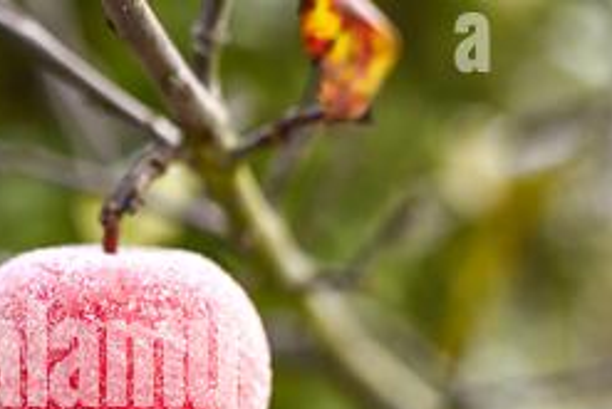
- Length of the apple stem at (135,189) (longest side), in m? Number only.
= 0.024
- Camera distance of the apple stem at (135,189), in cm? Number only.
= 45.7
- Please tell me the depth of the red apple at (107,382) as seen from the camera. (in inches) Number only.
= 17.7
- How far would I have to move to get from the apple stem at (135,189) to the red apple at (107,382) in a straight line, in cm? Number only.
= 3.9
